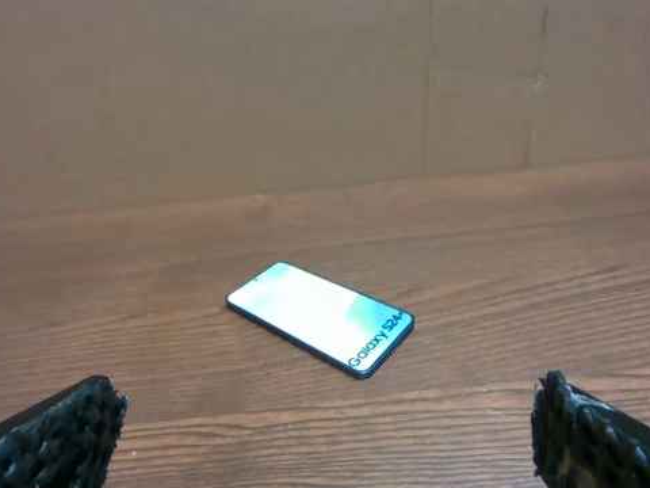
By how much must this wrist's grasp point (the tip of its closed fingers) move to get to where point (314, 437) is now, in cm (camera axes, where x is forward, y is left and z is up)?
(18.2, 0.7, -8.8)

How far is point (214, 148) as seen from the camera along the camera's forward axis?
0.590 m

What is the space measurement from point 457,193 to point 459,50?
0.580 feet

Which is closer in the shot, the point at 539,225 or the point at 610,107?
the point at 539,225

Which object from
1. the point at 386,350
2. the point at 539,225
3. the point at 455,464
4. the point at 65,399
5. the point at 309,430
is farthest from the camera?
the point at 539,225

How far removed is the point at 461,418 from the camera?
278mm

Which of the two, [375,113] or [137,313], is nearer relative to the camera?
[137,313]

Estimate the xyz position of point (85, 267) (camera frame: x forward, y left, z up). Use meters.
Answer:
(0.488, 0.263, -0.026)

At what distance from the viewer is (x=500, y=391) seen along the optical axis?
11.51 inches

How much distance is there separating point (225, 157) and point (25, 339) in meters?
0.317

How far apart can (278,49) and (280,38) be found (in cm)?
1.3

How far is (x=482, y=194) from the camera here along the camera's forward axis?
1.820ft

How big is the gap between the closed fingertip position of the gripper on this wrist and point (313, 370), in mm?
238

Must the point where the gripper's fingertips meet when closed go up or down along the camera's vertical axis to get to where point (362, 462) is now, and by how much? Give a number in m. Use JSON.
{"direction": "down", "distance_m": 0.095}

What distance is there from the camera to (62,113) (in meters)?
0.560

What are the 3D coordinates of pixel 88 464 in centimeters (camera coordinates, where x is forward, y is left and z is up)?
(8.6, 4.6, -4.3)

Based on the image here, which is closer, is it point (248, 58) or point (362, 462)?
point (362, 462)

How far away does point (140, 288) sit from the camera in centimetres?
44.2

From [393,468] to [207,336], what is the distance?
0.613ft

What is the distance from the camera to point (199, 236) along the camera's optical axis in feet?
1.723

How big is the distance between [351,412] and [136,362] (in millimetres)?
178

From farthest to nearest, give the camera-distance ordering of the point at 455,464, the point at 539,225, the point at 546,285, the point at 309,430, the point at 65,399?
1. the point at 539,225
2. the point at 546,285
3. the point at 309,430
4. the point at 455,464
5. the point at 65,399

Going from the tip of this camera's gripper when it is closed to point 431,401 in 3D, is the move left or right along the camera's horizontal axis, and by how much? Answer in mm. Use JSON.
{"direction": "right", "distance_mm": 70}

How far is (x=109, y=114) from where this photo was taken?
564 millimetres

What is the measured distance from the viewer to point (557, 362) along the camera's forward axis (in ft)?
1.011

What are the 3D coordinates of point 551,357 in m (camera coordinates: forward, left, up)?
(0.314, -0.164, -0.082)

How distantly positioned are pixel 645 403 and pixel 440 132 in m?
0.411
